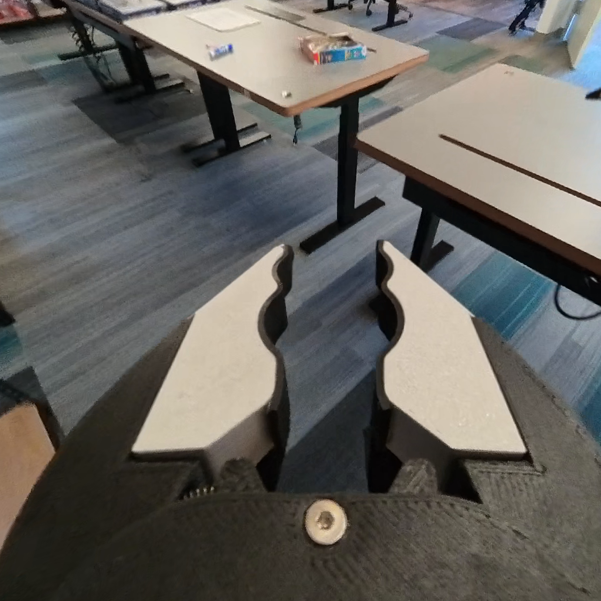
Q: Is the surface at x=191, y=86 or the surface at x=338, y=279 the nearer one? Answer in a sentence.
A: The surface at x=338, y=279 is nearer the lens.
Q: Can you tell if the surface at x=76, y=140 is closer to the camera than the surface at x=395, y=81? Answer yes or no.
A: Yes.
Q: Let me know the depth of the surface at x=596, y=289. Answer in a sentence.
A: I'd say 2.0 ft.
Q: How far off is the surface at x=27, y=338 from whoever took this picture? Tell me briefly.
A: 5.1 ft from the camera.
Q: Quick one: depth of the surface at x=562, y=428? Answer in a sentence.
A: The camera is 0.2 ft from the surface at x=562, y=428.
